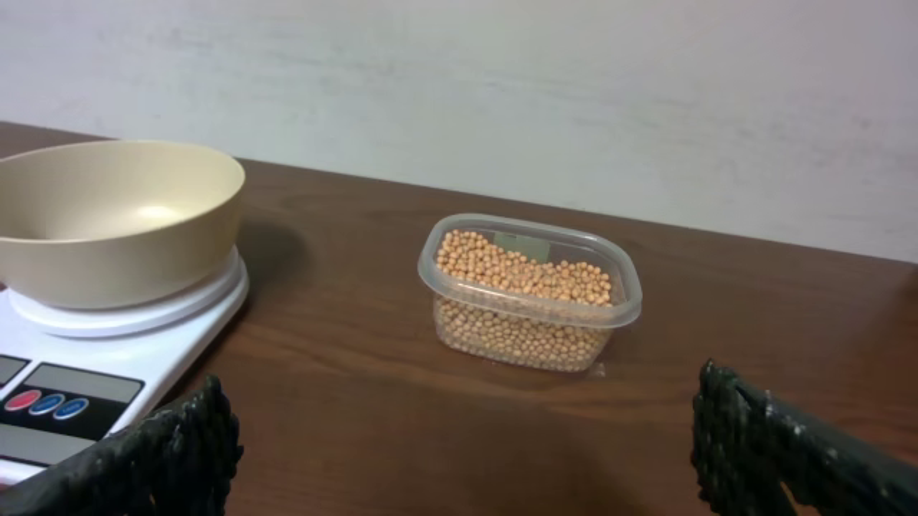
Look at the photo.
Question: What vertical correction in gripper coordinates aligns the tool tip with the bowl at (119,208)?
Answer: The up/down move of the end effector in its own frame that lines it up with the bowl at (119,208) is 48 millimeters down.

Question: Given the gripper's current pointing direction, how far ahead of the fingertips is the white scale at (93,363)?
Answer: Around 152 millimeters forward.

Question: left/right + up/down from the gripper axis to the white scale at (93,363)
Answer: The gripper should go 218 millimeters left and 103 millimeters down.

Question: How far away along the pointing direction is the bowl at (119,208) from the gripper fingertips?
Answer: 279 millimeters along the approach axis.

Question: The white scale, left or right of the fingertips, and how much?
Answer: It's 218 millimeters left.

